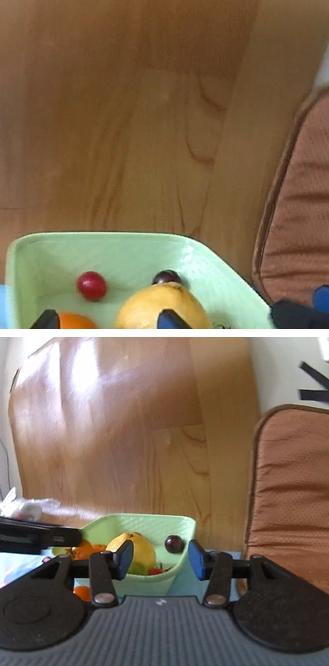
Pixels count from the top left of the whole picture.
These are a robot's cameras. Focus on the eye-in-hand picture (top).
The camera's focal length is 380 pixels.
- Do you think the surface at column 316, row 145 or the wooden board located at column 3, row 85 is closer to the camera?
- The wooden board located at column 3, row 85
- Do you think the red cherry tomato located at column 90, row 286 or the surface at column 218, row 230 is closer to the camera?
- The red cherry tomato located at column 90, row 286
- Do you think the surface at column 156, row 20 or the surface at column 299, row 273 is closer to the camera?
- The surface at column 156, row 20
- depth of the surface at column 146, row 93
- 0.320 meters
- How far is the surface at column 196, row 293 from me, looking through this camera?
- 0.317 meters
